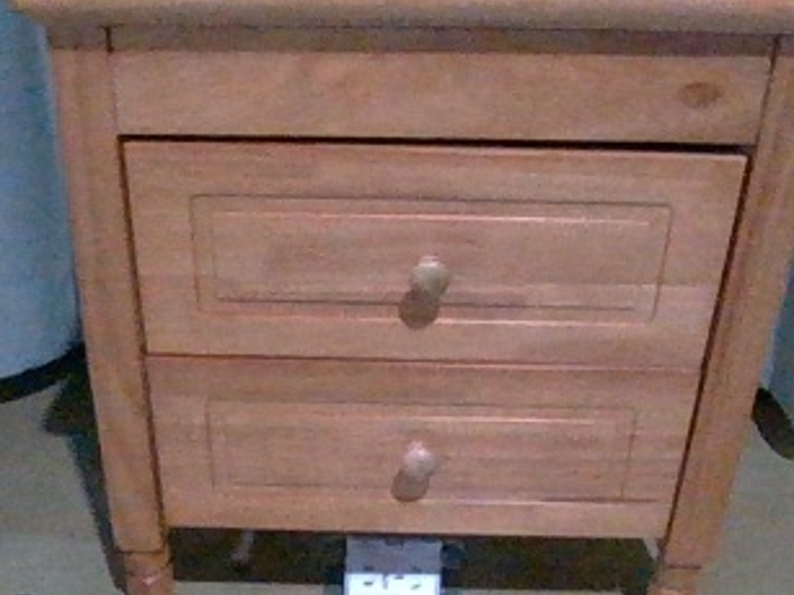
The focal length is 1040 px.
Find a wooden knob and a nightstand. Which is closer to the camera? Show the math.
Wooden knob: pixel (422, 461), depth ≈ 67.2 cm
Nightstand: pixel (438, 210), depth ≈ 59.1 cm
Compare the depths: 59.1 < 67.2
Closer to the camera: nightstand
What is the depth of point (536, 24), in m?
0.527
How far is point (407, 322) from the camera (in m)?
0.630
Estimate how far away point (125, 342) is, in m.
0.640
